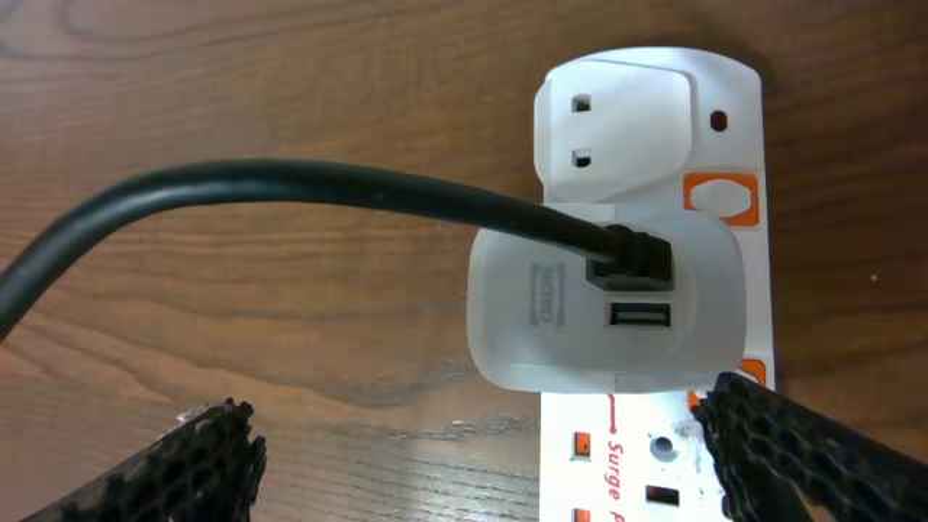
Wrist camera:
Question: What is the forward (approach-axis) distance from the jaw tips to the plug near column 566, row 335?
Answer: 25 mm

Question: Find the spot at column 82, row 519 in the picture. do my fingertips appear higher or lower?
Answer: higher

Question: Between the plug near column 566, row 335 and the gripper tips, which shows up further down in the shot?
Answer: the gripper tips

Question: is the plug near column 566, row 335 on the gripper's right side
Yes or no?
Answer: yes

